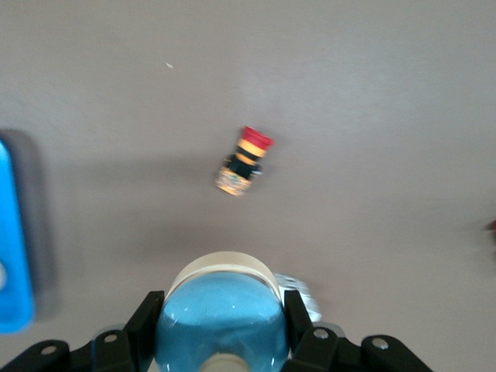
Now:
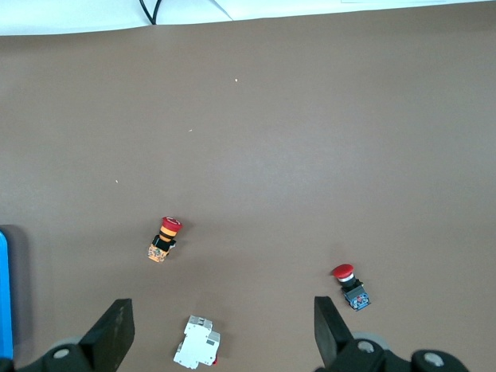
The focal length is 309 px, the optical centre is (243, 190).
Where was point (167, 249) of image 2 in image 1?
[248, 177]
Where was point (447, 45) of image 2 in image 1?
out of view
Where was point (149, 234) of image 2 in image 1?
[221, 152]
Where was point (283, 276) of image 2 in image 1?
[415, 227]
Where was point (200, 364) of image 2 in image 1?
hidden
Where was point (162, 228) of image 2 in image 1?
[243, 142]
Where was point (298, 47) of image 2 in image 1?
out of view
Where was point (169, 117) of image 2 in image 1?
out of view
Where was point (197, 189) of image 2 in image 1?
[299, 86]
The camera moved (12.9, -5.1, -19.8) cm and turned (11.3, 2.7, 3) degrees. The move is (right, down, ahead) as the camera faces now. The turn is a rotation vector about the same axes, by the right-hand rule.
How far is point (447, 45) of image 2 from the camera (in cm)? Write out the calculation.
Same point in image 1: out of view, so can't triangulate
Depth by eye ≈ 58.8 cm
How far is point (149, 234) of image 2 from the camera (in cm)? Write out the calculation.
Same point in image 1: (221, 152)
Lens distortion: small
Without the rotation = (221, 152) rotated by (-11.3, -2.7, -3) degrees = (206, 215)
Disparity in x = 206 - 149 = 57 px
Pixels from centre = 206 - 243 = -37 px
Depth = (focal length * move right - pixels from centre * move ahead) / disparity = (309 * 12.9 - (-37) * (-19.8)) / 57 = (3986.1 - 732.6) / 57 = 3253.5 / 57 = 57.1 cm
